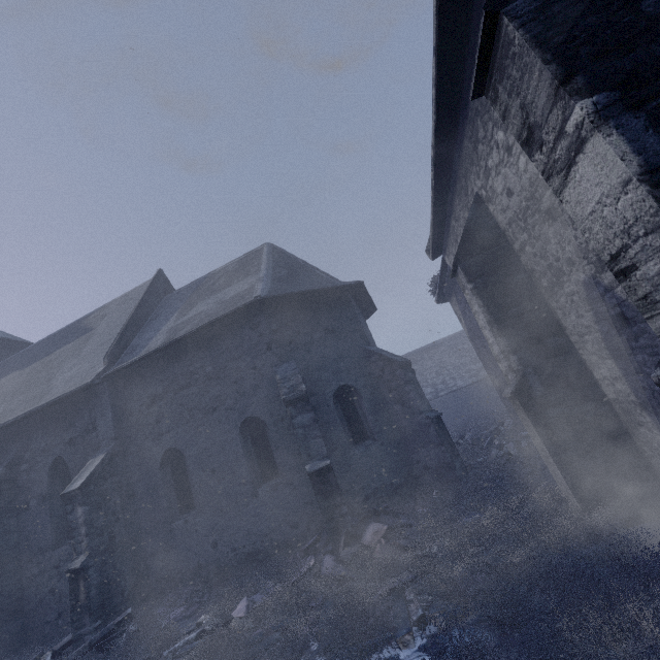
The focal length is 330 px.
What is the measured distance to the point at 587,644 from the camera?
2.83 m

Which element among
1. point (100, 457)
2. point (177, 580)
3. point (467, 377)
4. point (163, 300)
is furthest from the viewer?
point (467, 377)

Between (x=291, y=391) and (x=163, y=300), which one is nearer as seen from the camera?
(x=291, y=391)

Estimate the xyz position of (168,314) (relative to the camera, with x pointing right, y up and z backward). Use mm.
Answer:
(-6709, 665, -13719)

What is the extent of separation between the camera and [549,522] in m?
4.96

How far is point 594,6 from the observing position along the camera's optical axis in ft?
6.57

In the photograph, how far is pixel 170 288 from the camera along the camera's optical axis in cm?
1728

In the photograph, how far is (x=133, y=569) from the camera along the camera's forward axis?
371 inches

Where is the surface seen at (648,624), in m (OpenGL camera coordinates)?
(2.70, -2.50, -2.80)

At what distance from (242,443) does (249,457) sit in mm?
433

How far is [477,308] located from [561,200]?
3.83 metres

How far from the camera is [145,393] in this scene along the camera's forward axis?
36.3ft

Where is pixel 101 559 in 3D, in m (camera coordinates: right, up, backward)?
(-6.08, -6.11, -8.79)

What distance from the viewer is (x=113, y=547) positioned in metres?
9.21

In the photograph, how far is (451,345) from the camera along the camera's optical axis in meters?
39.1

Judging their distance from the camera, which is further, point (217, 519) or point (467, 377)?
point (467, 377)

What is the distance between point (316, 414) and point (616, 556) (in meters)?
7.02

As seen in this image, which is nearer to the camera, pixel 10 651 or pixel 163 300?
pixel 10 651

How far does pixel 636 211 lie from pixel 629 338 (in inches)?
121

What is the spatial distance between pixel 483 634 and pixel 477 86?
5.20 meters

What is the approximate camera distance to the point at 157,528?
32.5ft

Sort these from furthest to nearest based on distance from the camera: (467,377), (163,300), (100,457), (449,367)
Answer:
(449,367)
(467,377)
(163,300)
(100,457)

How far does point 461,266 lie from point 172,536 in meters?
10.8
